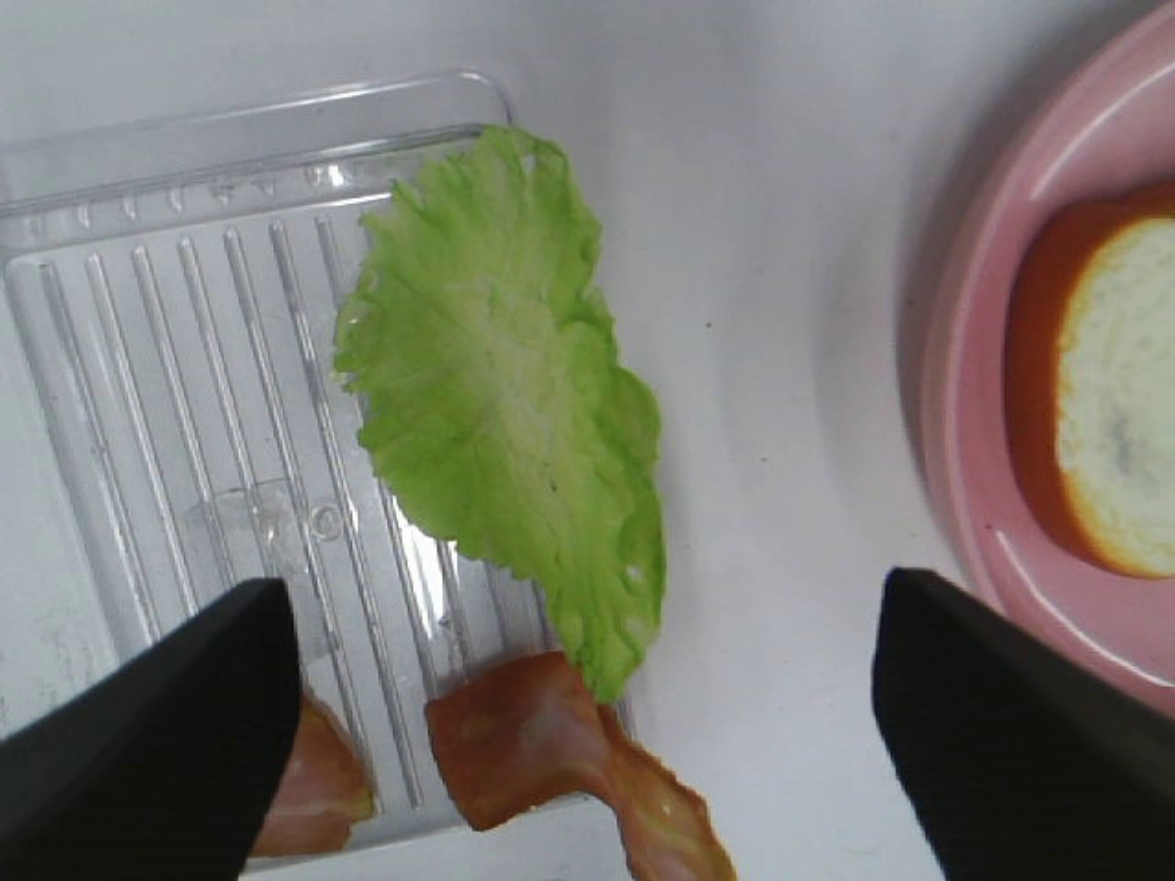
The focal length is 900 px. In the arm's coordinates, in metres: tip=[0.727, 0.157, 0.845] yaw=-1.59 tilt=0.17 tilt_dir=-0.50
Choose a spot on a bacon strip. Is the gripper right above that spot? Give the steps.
Bacon strip: at (524, 738)
Going straight down, the gripper lands at: (552, 482)
Error right in the picture ≈ -0.003 m
Error up in the picture ≈ -0.084 m
Picture right, in the arm's axes = (cos(yaw), sin(yaw)) = (cos(-1.59), sin(-1.59)) = (-0.019, -1.000)
Picture up, in the arm's axes = (-sin(yaw), cos(yaw)) = (1.000, -0.019)
Move = error right × picture right + error up × picture up = -0.003 × (-0.019, -1.000) + (-0.084) × (1.000, -0.019) = (-0.084, 0.005) m
Target = tip + move = (0.727, 0.157) + (-0.084, 0.005) = (0.643, 0.162) m
Distance to move = √((-0.084)² + 0.005²) = 0.084 m
Lined up (within 0.02 m)? 0.084 ≥ 0.02, so no
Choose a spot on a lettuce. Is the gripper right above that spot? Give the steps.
Lettuce: at (507, 430)
Going straight down, the gripper lands at: (552, 482)
Error right in the picture ≈ -0.009 m
Error up in the picture ≈ 0.006 m
Picture right, in the arm's axes = (cos(yaw), sin(yaw)) = (cos(-1.59), sin(-1.59)) = (-0.019, -1.000)
Picture up, in the arm's axes = (-sin(yaw), cos(yaw)) = (1.000, -0.019)
Move = error right × picture right + error up × picture up = -0.009 × (-0.019, -1.000) + 0.006 × (1.000, -0.019) = (0.006, 0.009) m
Target = tip + move = (0.727, 0.157) + (0.006, 0.009) = (0.733, 0.166) m
Distance to move = √(0.006² + 0.009²) = 0.011 m
Lined up (within 0.02 m)? 0.011 < 0.02, so yes
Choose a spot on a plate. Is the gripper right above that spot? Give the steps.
Plate: at (1098, 138)
Going straight down, the gripper lands at: (552, 482)
Error right in the picture ≈ 0.137 m
Error up in the picture ≈ 0.075 m
Picture right, in the arm's axes = (cos(yaw), sin(yaw)) = (cos(-1.59), sin(-1.59)) = (-0.019, -1.000)
Picture up, in the arm's axes = (-sin(yaw), cos(yaw)) = (1.000, -0.019)
Move = error right × picture right + error up × picture up = 0.137 × (-0.019, -1.000) + 0.075 × (1.000, -0.019) = (0.072, -0.138) m
Target = tip + move = (0.727, 0.157) + (0.072, -0.138) = (0.799, 0.019) m
Distance to move = √(0.072² + (-0.138)²) = 0.156 m
Lined up (within 0.02 m)? 0.156 ≥ 0.02, so no
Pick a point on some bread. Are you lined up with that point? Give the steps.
Bread: at (1091, 312)
Going straight down, the gripper lands at: (552, 482)
Error right in the picture ≈ 0.129 m
Error up in the picture ≈ 0.033 m
Picture right, in the arm's axes = (cos(yaw), sin(yaw)) = (cos(-1.59), sin(-1.59)) = (-0.019, -1.000)
Picture up, in the arm's axes = (-sin(yaw), cos(yaw)) = (1.000, -0.019)
Move = error right × picture right + error up × picture up = 0.129 × (-0.019, -1.000) + 0.033 × (1.000, -0.019) = (0.031, -0.130) m
Target = tip + move = (0.727, 0.157) + (0.031, -0.130) = (0.758, 0.027) m
Distance to move = √(0.031² + (-0.130)²) = 0.134 m
Lined up (within 0.02 m)? 0.134 ≥ 0.02, so no
